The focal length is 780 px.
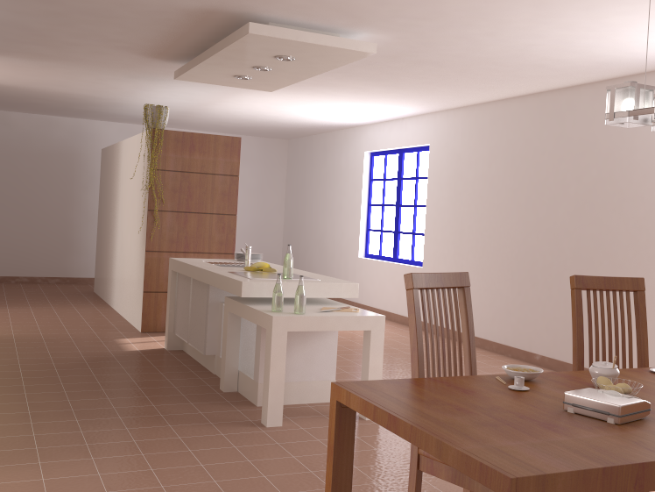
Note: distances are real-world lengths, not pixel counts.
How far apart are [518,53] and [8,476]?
13.7 feet

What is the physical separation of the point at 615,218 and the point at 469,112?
2456 millimetres

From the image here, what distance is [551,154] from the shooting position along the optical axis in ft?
22.7

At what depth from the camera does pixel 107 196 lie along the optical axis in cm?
1029

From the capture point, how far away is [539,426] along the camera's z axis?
1960mm

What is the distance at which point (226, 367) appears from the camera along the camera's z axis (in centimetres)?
538

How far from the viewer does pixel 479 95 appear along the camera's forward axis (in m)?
7.44

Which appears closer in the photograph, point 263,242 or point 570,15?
point 570,15

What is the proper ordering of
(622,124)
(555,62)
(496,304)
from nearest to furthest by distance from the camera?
(622,124)
(555,62)
(496,304)

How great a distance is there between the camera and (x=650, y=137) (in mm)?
5853

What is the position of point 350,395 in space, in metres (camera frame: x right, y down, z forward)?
(0.07, 0.43, 2.25)

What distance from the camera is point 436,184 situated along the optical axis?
28.6 feet

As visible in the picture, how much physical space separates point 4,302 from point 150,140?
3276 mm

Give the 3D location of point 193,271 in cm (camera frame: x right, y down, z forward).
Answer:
(-104, 20, 612)

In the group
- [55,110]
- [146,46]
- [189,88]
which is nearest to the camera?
[146,46]

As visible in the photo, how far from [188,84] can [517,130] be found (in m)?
3.33

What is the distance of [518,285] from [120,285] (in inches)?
178

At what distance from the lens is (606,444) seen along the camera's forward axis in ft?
5.99

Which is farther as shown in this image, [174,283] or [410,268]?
[410,268]

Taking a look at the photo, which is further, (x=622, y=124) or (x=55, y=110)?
(x=55, y=110)

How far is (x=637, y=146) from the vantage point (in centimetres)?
597

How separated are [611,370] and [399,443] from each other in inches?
81.8

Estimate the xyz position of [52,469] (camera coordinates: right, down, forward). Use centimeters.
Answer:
(-127, 103, 369)
